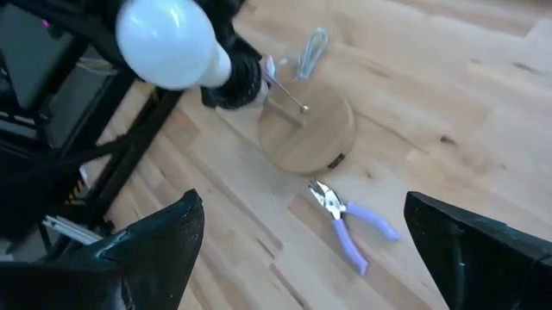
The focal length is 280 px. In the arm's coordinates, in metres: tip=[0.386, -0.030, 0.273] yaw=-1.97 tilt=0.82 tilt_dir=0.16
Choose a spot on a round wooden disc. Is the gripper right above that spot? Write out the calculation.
Round wooden disc: at (308, 129)
Going straight down, the gripper lands at: (403, 231)
Offset right in the image ≈ -0.106 m
Offset up in the image ≈ 0.143 m
Image right, in the arm's axes = (cos(yaw), sin(yaw)) = (cos(-1.97), sin(-1.97)) = (-0.389, -0.921)
Image up, in the arm's axes = (-sin(yaw), cos(yaw)) = (0.921, -0.389)
Move = offset right × image right + offset up × image up = -0.106 × (-0.389, -0.921) + 0.143 × (0.921, -0.389) = (0.173, 0.042) m
Target = tip + move = (0.386, -0.030) + (0.173, 0.042) = (0.559, 0.012) m
Length of the move = √(0.173² + 0.042²) = 0.178 m
Lined up (within 0.02 m)? 0.178 ≥ 0.02, so no
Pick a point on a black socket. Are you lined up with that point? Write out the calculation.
Black socket: at (234, 79)
Going straight down, the gripper lands at: (403, 231)
Offset right in the image ≈ -0.138 m
Offset up in the image ≈ 0.163 m
Image right, in the arm's axes = (cos(yaw), sin(yaw)) = (cos(-1.97), sin(-1.97)) = (-0.389, -0.921)
Image up, in the arm's axes = (-sin(yaw), cos(yaw)) = (0.921, -0.389)
Move = offset right × image right + offset up × image up = -0.138 × (-0.389, -0.921) + 0.163 × (0.921, -0.389) = (0.204, 0.064) m
Target = tip + move = (0.386, -0.030) + (0.204, 0.064) = (0.590, 0.034) m
Length of the move = √(0.204² + 0.064²) = 0.214 m
Lined up (within 0.02 m)? 0.214 ≥ 0.02, so no
